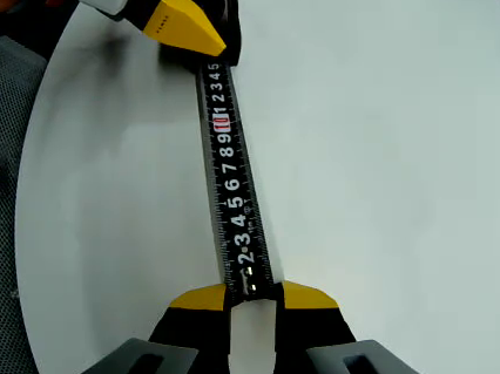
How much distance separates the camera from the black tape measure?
11.8 centimeters
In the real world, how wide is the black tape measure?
2.3 centimeters
